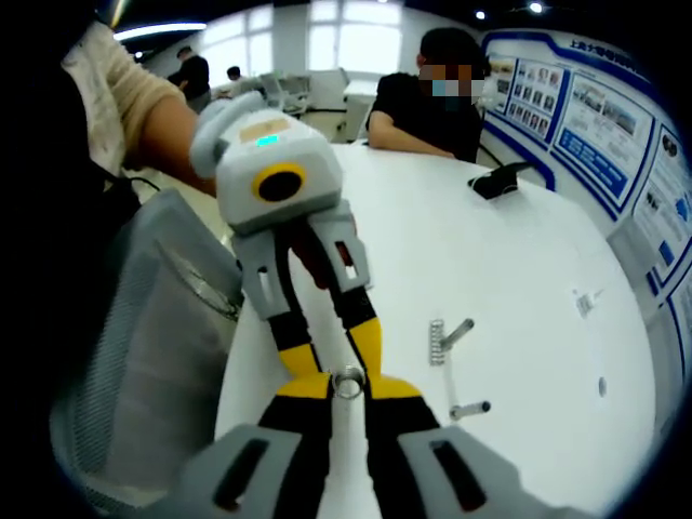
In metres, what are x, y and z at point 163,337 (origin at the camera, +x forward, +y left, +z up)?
(0.171, 0.195, -0.074)

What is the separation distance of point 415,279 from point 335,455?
0.23 meters

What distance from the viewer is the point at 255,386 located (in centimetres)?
19.7

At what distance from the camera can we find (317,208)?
144 millimetres

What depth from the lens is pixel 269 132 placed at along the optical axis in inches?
3.56

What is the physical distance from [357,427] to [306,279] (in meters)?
0.19

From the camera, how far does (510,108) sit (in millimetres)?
2078

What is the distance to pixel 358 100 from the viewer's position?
1.59m

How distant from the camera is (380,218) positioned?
1.224 ft

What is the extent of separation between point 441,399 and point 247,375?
206 mm

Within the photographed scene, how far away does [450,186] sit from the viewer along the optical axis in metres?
0.47

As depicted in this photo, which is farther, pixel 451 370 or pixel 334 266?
pixel 451 370

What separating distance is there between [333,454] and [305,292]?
0.19 meters

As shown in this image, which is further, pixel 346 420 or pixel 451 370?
pixel 451 370

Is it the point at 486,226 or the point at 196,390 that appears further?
the point at 486,226

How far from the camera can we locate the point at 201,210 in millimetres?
1720

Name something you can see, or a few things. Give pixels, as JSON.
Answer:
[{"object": "spring", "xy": [346, 381]}]

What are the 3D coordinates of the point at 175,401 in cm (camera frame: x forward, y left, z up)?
(15.7, 18.6, -14.4)
